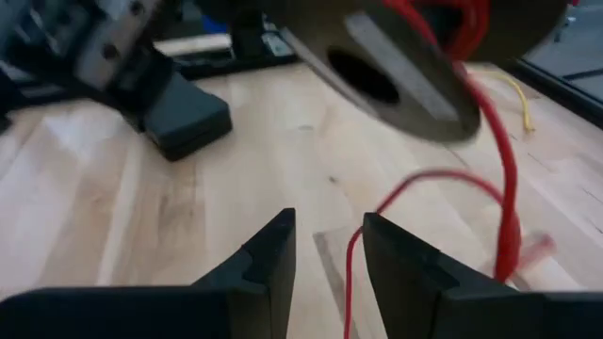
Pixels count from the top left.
1. Let me know the depth of the spot at <24, 160>. Use cm. Return JSON.
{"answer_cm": 35.7}
2. depth from camera for the spot at <40, 250>
Use cm. Return JSON.
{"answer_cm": 26.6}
3. The spot at <243, 139> is how far from the camera? Use cm. Return JSON.
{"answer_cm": 36.5}
4. How far is the spot at <52, 94> from me, looking through this camera? Use cm. Return JSON.
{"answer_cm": 44.4}
5. Depth to the spot at <464, 231>, please. Use cm. Return JSON.
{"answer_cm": 26.0}
